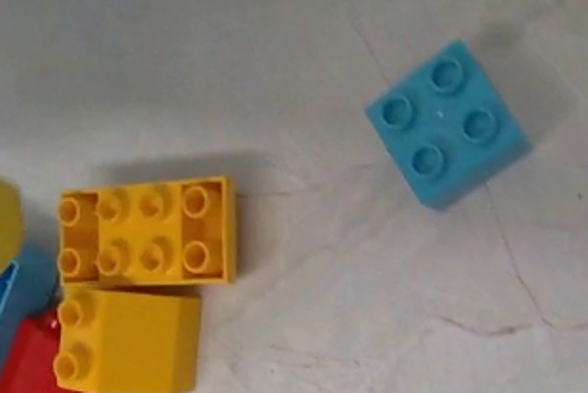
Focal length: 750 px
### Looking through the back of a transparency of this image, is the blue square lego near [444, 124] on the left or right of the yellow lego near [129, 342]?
left

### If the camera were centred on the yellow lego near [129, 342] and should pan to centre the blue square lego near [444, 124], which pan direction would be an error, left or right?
left

